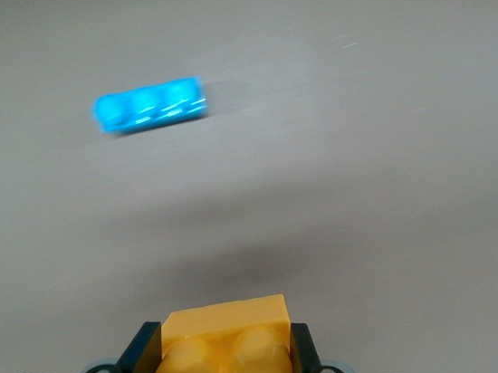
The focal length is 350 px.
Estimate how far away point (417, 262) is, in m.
0.398
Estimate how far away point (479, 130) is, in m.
0.379
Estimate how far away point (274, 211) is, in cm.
38.2
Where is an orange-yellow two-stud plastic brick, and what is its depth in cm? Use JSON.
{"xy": [229, 348], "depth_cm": 15.2}
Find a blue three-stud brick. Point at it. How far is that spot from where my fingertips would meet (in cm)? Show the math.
Where the fingertips would meet: pixel (225, 340), depth ~ 16.4 cm
Blue three-stud brick: pixel (175, 101), depth ~ 31.4 cm
Forward = object depth - fingertip depth = 31.4 - 16.4 = 15.0 cm
Right of the fingertips ~ -5.4 cm
Down from the fingertips ~ -15.7 cm
Distance = sqrt(forward**2 + right**2 + down**2) = sqrt(15.0**2 + (-5.4)**2 + (-15.7)**2) = 22.4 cm
